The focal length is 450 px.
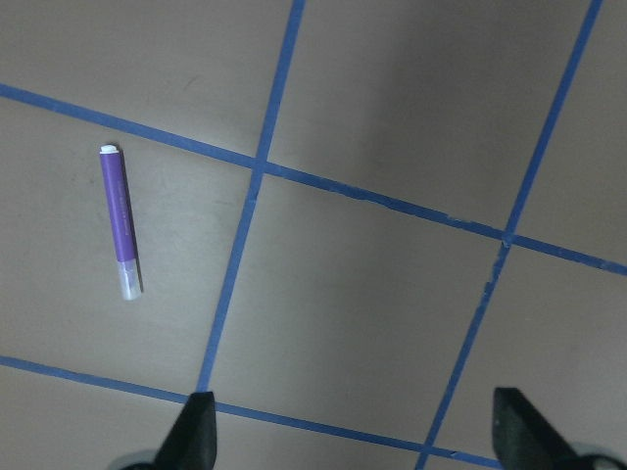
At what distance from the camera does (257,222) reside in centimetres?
40.1

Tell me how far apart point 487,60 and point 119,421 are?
47.4 centimetres

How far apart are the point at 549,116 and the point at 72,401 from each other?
51.1 centimetres

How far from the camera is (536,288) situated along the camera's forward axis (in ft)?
1.444

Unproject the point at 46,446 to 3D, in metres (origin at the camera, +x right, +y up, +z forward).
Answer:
(-0.264, -0.208, 0.439)

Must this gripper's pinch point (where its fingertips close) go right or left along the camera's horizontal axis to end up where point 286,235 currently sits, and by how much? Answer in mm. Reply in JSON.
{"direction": "left", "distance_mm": 40}

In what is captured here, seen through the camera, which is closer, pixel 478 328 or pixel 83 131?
pixel 83 131

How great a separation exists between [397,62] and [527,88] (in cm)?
11.7

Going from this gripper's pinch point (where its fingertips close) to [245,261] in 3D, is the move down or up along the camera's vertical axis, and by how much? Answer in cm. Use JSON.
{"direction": "up", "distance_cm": 3.3}

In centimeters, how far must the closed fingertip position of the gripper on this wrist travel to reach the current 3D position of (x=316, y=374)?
29.5

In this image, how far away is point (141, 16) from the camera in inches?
13.88

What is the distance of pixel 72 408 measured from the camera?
431 mm

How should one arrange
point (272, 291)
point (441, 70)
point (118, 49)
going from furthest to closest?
point (272, 291) → point (441, 70) → point (118, 49)

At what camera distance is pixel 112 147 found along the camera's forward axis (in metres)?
0.373

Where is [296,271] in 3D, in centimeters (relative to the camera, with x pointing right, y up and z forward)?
(-2.0, -3.4, 41.5)

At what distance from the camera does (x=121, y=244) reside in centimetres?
38.9

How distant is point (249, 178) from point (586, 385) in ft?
1.335

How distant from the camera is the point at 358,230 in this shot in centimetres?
41.0

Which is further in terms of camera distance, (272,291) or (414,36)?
(272,291)

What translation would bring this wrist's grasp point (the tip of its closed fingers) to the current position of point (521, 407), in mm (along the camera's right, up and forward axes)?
(46, 9, -31)

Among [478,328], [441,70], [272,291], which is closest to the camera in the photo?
[441,70]

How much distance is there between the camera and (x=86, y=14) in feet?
1.144

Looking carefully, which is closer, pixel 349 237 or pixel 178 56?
pixel 178 56

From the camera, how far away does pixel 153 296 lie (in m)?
0.410

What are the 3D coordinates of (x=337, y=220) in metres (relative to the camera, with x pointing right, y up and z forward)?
(0.018, 0.012, 0.407)

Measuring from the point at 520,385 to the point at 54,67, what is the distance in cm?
51.9

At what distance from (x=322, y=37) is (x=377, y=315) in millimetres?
252
